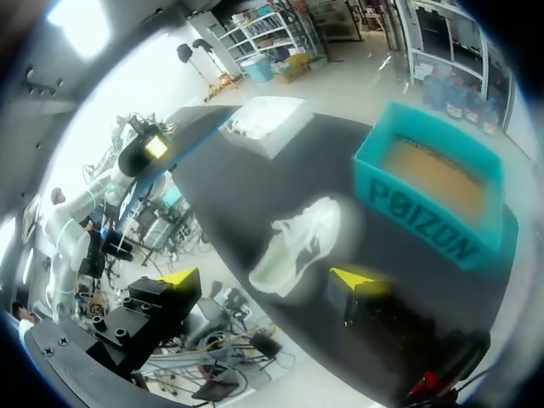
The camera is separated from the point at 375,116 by 1.5 meters.
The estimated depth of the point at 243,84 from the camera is 3.7 meters.
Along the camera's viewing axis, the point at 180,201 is 2.1 meters out.
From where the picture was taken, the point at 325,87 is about 2.1 meters away.
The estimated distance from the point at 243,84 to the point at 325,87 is 2.5 meters.
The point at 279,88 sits 2.7 meters from the camera.
